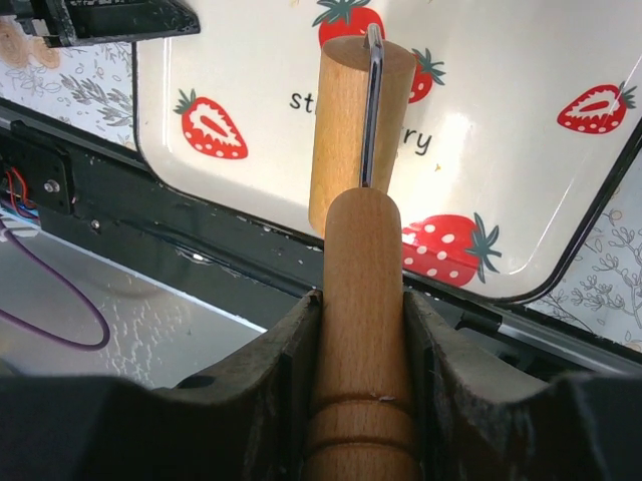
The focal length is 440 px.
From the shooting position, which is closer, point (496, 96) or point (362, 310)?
point (362, 310)

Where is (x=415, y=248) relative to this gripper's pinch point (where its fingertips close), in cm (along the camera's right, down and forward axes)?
(6.5, -1.4, 20.8)

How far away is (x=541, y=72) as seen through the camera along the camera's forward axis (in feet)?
0.866

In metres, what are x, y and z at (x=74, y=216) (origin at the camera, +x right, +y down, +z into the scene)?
(-0.263, -0.025, 0.494)

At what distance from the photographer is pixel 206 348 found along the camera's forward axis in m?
0.519

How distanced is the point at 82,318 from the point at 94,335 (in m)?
0.027

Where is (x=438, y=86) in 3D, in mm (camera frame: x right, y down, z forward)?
(81, -106, 292)

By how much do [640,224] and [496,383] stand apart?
0.955 ft

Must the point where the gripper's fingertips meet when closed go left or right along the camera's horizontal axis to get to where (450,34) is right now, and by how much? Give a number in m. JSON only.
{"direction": "right", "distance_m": 0.070}

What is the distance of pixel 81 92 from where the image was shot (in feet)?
1.365

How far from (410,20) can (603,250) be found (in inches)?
8.39

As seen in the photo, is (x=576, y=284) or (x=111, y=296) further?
(x=111, y=296)

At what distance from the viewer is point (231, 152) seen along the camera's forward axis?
37.9cm

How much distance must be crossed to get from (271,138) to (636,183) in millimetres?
270

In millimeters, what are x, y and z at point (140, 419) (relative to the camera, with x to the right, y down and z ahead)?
(-17, 17, 42)

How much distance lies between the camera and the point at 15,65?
0.431 m

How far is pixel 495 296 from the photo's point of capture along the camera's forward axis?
1.147 ft

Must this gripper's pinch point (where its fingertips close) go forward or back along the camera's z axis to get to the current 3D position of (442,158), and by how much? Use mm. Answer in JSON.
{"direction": "forward", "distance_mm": 165}

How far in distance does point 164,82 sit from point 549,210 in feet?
1.057

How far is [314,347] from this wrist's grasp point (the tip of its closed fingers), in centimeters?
2.8

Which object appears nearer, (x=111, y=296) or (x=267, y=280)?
(x=267, y=280)

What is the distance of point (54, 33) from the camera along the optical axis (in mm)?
289

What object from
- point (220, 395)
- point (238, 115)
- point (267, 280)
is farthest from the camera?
point (267, 280)

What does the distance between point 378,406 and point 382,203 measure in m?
0.075

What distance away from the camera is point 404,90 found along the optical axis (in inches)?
7.19

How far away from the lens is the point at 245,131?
36.5 centimetres

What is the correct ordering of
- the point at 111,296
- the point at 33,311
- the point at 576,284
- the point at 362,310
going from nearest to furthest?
the point at 362,310, the point at 576,284, the point at 111,296, the point at 33,311
